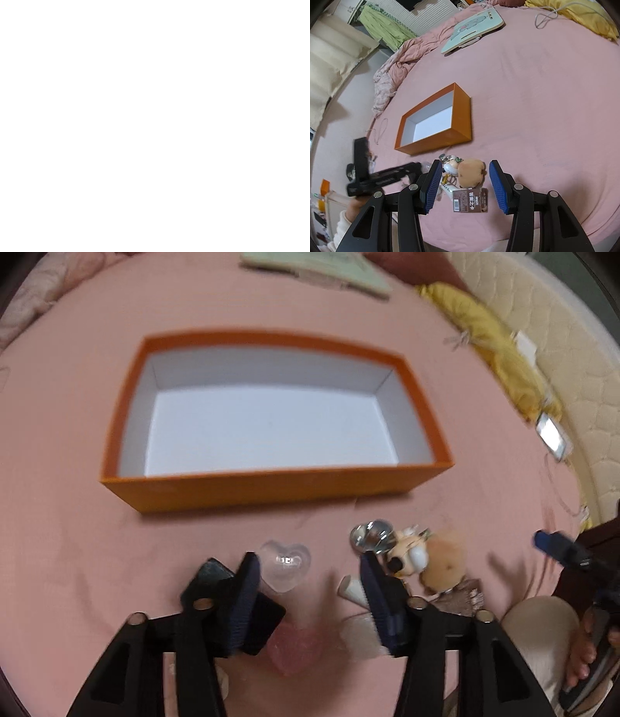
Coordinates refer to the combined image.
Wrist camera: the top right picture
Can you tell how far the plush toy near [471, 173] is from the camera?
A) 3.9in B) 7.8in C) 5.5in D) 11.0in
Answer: B
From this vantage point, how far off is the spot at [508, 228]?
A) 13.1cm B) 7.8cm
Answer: A
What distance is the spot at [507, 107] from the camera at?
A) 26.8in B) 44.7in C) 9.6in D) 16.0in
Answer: C
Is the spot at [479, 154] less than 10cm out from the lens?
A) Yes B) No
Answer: B
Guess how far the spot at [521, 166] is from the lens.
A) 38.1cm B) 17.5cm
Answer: B
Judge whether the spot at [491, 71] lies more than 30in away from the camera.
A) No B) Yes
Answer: A
